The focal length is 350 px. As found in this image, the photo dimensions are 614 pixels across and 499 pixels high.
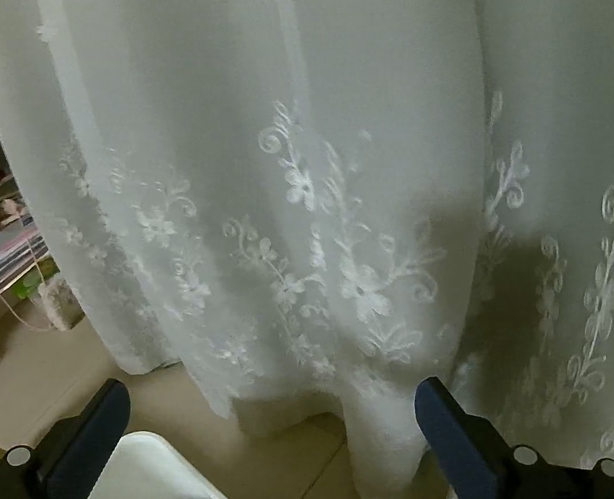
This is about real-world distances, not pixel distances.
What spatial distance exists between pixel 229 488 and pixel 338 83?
1.831 ft

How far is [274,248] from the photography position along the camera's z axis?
33.2 centimetres

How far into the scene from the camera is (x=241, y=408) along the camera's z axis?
442 mm

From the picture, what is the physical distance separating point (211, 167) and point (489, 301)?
0.25m

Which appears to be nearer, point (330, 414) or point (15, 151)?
point (15, 151)

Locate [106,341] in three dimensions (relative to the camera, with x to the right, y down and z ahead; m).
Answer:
(-0.387, 0.173, 0.586)

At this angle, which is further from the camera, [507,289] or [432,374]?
[507,289]

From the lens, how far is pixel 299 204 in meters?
0.31

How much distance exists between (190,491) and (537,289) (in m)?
0.44

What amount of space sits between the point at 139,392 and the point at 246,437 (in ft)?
0.86

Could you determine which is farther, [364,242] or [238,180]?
[238,180]

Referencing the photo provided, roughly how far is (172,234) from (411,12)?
24.6 centimetres

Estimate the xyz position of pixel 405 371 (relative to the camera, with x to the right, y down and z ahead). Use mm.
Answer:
(58, 69, 189)

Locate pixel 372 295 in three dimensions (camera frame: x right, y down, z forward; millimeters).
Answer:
(33, 22, 172)

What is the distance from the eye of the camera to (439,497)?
0.39m

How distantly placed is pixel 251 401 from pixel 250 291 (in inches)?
7.04

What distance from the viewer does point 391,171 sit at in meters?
0.13

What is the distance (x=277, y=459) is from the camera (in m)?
0.48

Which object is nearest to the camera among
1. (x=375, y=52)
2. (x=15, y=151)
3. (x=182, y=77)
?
(x=375, y=52)

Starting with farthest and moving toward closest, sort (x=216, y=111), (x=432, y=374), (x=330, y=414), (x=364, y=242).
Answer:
(x=330, y=414) → (x=216, y=111) → (x=432, y=374) → (x=364, y=242)

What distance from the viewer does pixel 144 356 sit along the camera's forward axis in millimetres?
611

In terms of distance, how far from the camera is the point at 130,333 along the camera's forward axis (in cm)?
57.6

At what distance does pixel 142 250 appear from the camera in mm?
315
